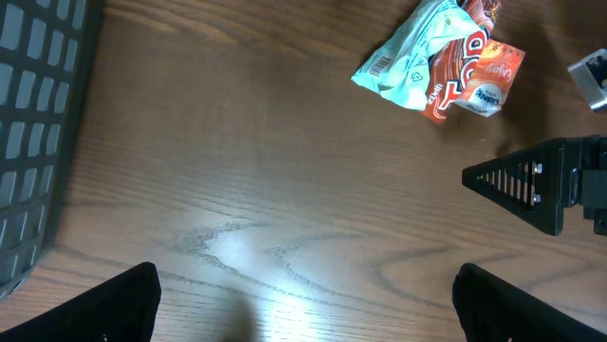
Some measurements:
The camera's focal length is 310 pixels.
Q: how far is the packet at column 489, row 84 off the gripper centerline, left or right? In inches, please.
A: Right 7.4 in.
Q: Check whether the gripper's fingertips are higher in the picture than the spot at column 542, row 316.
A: Yes.
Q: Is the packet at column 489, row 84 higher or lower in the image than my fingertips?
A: Higher.
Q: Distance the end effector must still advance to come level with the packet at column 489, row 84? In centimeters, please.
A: 24.9 cm.
